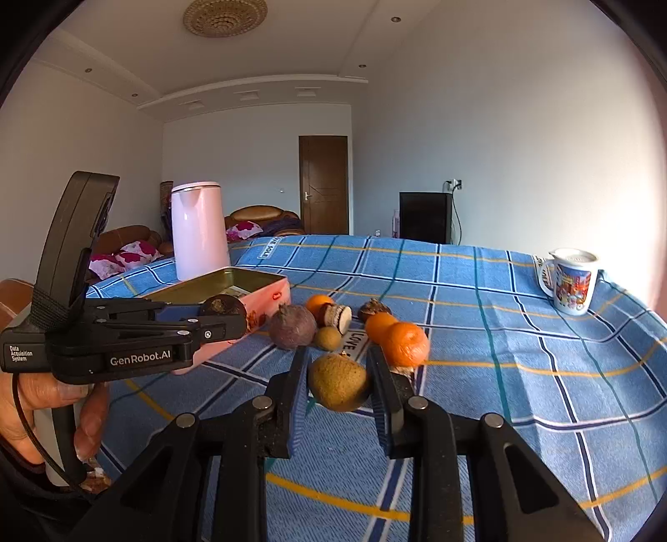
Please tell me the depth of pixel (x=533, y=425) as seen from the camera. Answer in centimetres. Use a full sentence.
Pixel (x=533, y=425) is at a depth of 12.8 cm.
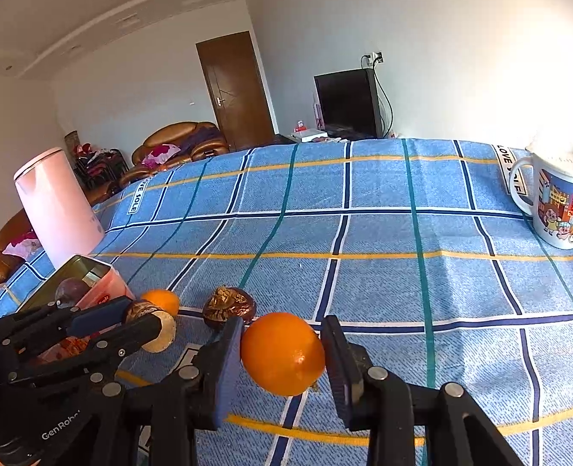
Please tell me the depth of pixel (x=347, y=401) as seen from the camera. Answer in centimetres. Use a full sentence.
Pixel (x=347, y=401) is at a depth of 6.3 cm.
